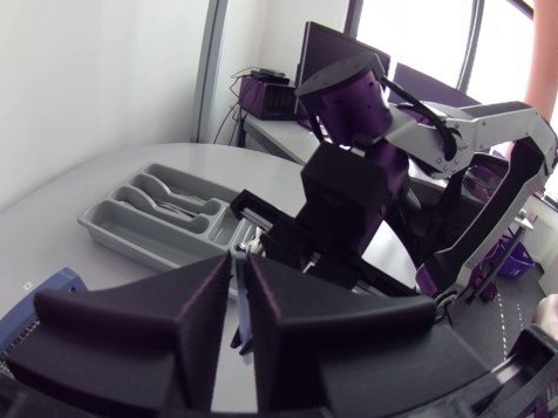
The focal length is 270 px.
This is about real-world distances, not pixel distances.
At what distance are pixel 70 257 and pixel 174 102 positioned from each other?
0.883m

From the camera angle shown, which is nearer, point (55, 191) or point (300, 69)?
point (55, 191)

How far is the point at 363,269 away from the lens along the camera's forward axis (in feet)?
0.563

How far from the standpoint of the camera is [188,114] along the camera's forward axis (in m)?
1.219

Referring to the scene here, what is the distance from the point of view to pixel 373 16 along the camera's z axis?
5.768 ft

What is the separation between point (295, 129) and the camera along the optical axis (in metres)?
1.309

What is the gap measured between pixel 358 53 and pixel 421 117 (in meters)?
1.258

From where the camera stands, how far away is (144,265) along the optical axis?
16.96 inches

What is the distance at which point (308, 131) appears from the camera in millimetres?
1339

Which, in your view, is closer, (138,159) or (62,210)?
(62,210)

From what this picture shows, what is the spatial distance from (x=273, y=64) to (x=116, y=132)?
5.258 ft

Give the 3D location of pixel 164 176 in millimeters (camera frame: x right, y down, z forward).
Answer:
(-288, -81, 626)

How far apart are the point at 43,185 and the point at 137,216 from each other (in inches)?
14.28

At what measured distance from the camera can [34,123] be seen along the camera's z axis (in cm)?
42.3

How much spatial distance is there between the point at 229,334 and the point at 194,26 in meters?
1.195

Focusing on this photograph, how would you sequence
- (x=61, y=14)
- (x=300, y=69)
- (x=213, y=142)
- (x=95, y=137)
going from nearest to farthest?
(x=61, y=14)
(x=95, y=137)
(x=300, y=69)
(x=213, y=142)

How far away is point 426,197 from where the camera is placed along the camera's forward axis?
4.170ft

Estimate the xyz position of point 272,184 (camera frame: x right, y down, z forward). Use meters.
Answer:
(-0.019, -0.073, 0.787)

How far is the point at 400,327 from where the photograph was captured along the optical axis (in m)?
0.041

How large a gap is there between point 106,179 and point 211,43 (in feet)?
1.826

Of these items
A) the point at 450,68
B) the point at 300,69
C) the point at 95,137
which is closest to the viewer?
the point at 95,137

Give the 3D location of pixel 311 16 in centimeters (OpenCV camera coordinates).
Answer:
(31.4, -152.2, 172.2)

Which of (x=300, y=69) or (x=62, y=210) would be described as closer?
(x=62, y=210)
